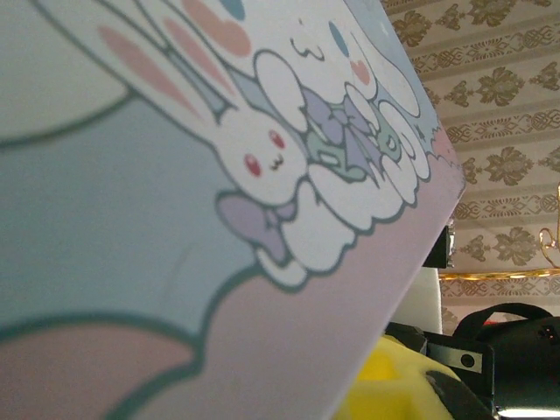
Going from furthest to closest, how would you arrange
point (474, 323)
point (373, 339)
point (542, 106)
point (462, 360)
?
1. point (542, 106)
2. point (474, 323)
3. point (462, 360)
4. point (373, 339)

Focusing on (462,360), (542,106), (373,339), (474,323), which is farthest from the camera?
(542,106)

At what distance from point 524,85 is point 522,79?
11 mm

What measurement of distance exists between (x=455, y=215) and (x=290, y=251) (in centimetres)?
64.8

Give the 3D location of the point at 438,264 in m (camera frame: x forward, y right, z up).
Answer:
(0.181, 0.083, -0.029)

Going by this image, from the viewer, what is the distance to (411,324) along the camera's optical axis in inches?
7.25

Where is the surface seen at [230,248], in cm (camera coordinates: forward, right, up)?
(5.1, -0.8, -0.6)

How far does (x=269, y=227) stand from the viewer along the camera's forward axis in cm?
5.6

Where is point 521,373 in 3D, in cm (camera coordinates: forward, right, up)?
(20.3, 14.4, -9.8)

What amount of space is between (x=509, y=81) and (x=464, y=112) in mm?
84

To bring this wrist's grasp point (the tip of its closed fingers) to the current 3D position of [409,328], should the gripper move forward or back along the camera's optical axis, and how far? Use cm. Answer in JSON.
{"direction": "forward", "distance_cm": 7.5}

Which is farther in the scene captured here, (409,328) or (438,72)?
(438,72)

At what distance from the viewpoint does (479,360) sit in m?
0.164

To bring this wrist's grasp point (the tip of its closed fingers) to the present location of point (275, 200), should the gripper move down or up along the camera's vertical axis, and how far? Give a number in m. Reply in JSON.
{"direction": "up", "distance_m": 0.036}

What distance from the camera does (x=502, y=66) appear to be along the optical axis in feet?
1.931

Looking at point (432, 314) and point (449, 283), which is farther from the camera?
point (449, 283)

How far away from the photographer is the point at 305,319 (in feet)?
0.178

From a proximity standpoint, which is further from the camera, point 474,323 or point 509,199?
point 509,199

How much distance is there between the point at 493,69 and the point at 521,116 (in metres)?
0.096

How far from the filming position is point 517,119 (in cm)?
58.2

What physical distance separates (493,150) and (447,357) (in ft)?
1.790

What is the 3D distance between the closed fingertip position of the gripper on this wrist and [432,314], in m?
0.122

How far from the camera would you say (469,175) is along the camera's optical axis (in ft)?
2.009

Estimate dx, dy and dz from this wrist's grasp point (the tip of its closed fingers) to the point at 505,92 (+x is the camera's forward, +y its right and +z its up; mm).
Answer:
(494, 386, 241)

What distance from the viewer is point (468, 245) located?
61.5 cm

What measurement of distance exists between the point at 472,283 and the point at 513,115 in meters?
0.302

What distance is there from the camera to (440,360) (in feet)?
0.563
